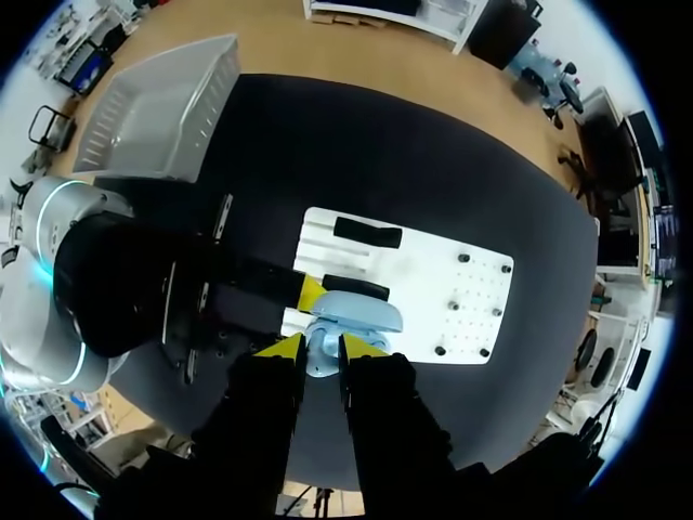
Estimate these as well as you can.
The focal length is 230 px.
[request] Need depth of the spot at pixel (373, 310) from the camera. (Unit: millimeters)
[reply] 108 mm
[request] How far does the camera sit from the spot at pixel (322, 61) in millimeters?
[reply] 1035 mm
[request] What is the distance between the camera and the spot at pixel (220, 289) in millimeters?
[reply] 257 mm
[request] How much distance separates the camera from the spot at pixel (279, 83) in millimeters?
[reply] 264 mm
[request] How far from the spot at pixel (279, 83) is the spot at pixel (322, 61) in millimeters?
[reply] 1202 mm
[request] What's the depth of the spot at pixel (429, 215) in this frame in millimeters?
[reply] 260 mm
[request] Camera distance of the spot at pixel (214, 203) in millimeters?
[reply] 261 mm
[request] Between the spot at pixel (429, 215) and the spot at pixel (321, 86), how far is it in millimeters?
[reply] 234 mm
